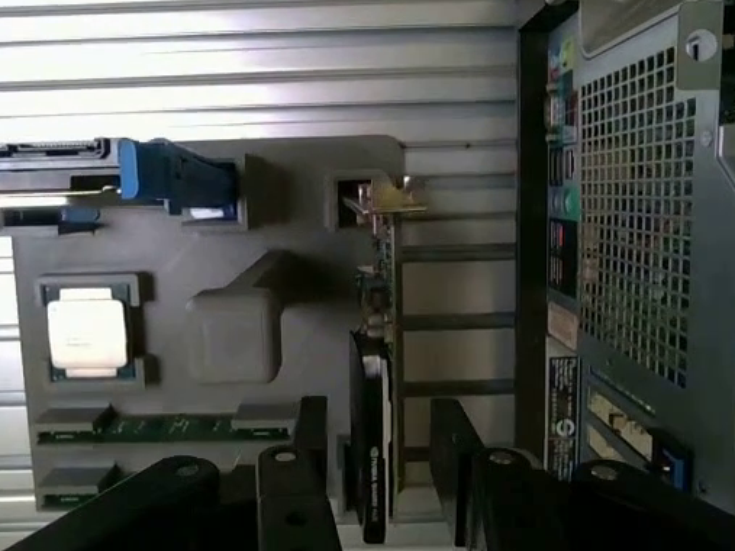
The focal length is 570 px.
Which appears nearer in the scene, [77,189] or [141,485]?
[141,485]

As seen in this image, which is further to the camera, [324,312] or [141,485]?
[324,312]

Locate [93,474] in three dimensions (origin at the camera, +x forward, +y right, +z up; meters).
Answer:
(0.315, -0.154, -0.112)

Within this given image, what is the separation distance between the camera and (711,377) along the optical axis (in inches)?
6.84

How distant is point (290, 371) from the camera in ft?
1.06

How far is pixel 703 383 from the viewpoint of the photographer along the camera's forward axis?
178mm

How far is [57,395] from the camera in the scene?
1.040 feet

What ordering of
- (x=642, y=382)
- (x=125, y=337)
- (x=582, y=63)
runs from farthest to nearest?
(x=125, y=337) > (x=582, y=63) > (x=642, y=382)

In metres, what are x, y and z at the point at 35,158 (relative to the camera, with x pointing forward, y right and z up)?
(0.156, -0.095, 0.033)

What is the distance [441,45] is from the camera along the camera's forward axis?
30.9 cm

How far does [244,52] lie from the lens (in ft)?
1.00

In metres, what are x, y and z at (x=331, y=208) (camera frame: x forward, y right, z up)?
(0.278, -0.018, 0.033)

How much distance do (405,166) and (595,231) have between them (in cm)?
11.0

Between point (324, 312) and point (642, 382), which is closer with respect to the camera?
point (642, 382)

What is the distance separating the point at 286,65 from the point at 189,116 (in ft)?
0.20

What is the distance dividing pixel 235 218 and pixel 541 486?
0.21 meters

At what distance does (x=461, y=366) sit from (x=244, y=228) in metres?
0.15

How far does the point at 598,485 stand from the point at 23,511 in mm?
358

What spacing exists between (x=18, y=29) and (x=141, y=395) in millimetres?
215

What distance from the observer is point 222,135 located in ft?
1.02

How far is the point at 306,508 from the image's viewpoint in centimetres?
9.0

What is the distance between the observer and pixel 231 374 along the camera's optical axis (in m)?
0.18

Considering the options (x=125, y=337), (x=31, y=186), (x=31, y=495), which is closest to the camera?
(x=31, y=186)
